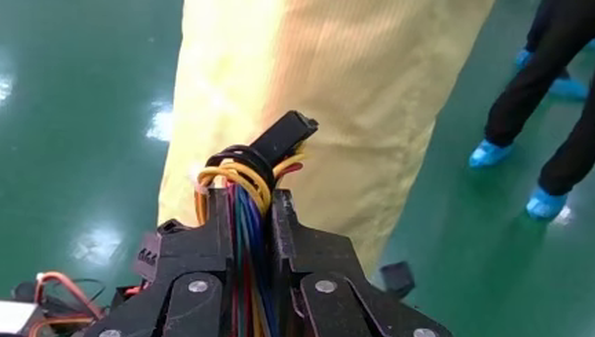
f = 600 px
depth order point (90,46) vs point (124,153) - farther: Point (90,46).
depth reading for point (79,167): 2.11 m.
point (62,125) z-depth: 2.29 m.
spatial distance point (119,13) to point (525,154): 2.11 m.
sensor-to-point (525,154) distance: 2.79 m.
